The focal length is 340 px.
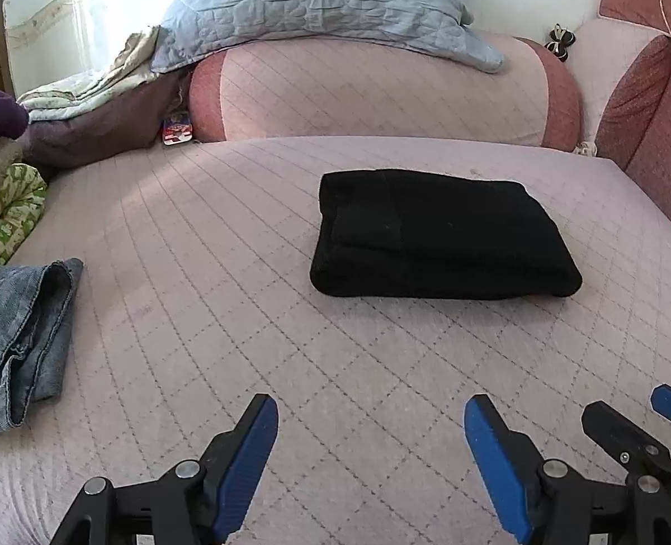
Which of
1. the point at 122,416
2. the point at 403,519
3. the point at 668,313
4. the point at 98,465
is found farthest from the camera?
the point at 668,313

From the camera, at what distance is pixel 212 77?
57.0cm

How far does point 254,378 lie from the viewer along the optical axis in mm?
222

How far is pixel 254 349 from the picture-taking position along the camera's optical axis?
0.787ft

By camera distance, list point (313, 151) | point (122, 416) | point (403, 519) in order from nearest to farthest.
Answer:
1. point (403, 519)
2. point (122, 416)
3. point (313, 151)

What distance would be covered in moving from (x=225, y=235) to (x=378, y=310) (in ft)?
0.610

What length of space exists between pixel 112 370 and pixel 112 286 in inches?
4.44

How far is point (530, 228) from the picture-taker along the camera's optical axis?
10.18 inches

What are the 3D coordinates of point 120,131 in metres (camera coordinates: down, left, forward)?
(-0.285, 0.426, 0.539)

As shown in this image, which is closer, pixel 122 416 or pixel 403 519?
pixel 403 519

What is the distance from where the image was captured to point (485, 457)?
8.3cm

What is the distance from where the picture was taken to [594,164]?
0.509 m

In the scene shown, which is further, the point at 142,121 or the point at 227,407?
the point at 142,121

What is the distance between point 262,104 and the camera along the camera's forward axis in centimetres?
58.2

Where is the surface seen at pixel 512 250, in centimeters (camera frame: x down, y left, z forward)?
(-1.9, -13.1, 23.3)

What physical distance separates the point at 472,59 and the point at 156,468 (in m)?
0.679

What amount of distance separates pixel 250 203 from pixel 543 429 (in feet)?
1.217

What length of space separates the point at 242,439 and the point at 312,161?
17.28 inches

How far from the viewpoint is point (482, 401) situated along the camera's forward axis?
0.102 metres

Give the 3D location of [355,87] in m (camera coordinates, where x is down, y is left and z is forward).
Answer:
(-0.334, -0.027, 0.554)

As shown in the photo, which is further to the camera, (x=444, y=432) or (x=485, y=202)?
(x=485, y=202)

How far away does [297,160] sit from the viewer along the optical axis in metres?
0.480

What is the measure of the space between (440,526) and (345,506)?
0.053 m
